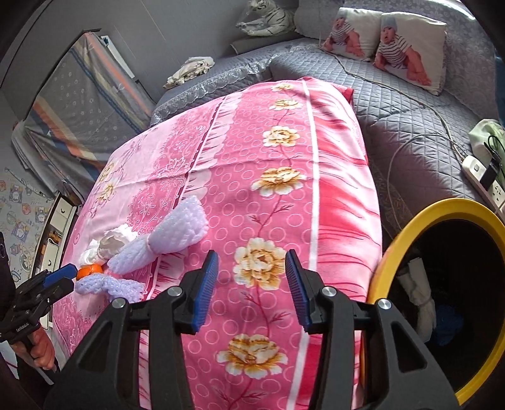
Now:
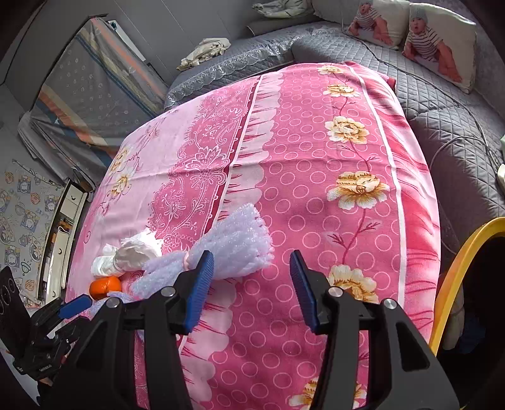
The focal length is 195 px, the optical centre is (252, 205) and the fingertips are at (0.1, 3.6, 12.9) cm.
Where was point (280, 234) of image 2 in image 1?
[216, 218]
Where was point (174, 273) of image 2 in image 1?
[139, 248]
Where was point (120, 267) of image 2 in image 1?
[102, 256]
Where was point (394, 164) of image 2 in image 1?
[318, 159]
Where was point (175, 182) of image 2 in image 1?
[150, 187]
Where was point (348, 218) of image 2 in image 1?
[266, 202]
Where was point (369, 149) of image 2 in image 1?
[296, 149]
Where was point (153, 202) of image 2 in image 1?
[132, 204]
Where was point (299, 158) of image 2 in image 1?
[236, 161]
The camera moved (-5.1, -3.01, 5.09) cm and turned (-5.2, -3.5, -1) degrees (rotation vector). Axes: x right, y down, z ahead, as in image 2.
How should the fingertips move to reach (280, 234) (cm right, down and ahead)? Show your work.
In image 1: (216, 218)
Lens distortion: small
Without the rotation = (216, 218) rotated by (5.2, 3.5, 1) degrees = (228, 200)
Disparity in x = 228 - 280 = -52 px
Pixels from centre = 228 - 252 = -24 px
Depth = (focal length · move right - pixels from centre · move ahead) / disparity = (195 · (-5.1) - (-24) · 5.09) / (-52) = (-994.5 - (-122.16)) / (-52) = -872.34 / (-52) = 16.8 cm
Right of the camera = (x - centre x) · depth / focal length = (280 - 252) · 16.8 / 195 = 2.4 cm
Down from the camera = (y - centre y) · depth / focal length = (234 - 205) · 16.8 / 195 = 2.5 cm
From the fingertips = (right, down, depth) - fingertips = (2.4, 2.5, 16.8) - (0.1, 3.6, 12.9) = (2.3, -1.1, 3.9) cm
Between the fingers? no
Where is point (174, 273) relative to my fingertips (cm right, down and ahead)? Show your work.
In image 1: (139, 248)
Lens distortion: noticeable, but triangulation still works here
Without the rotation = (139, 248) rotated by (5.2, 3.5, 1) degrees = (155, 227)
Disparity in y = 227 - 273 = -46 px
Pixels from centre = 227 - 205 = 22 px
Depth = (focal length · move down - pixels from centre · move ahead) / disparity = (195 · (-3.01) - 22 · 5.09) / (-46) = (-586.95 - 111.98) / (-46) = -698.93 / (-46) = 15.2 cm
Right of the camera ≈ -6.7 cm
Down from the camera ≈ 5.9 cm
From the fingertips = (right, down, depth) - fingertips = (-6.7, 5.9, 15.2) - (0.1, 3.6, 12.9) = (-6.8, 2.3, 2.3) cm
Between the fingers? no
